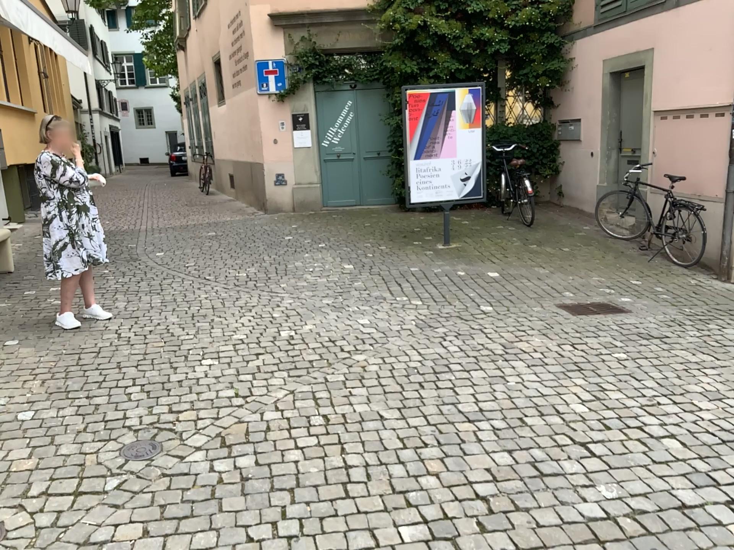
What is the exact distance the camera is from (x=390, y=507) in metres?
2.44

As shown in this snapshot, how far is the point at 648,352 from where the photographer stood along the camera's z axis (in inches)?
167

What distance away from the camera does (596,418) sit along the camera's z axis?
321 cm

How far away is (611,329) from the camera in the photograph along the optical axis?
4719 mm

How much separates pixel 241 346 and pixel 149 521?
6.66ft

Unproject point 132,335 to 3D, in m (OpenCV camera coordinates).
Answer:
(-1.70, 0.44, 4.54)

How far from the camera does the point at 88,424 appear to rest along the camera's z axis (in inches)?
124

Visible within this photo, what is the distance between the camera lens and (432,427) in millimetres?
3125

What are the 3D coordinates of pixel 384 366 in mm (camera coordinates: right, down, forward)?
(151, 590, 3953)

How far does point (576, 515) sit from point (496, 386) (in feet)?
4.12

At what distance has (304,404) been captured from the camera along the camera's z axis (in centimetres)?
341

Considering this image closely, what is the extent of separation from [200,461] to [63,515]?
23.6 inches

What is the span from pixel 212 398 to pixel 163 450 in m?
0.60

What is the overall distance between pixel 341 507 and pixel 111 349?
2.47 m

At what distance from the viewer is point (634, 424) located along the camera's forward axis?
10.4 ft

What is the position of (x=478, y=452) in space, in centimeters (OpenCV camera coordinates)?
(55, 83, 286)

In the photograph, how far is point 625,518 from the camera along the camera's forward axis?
2.38 meters
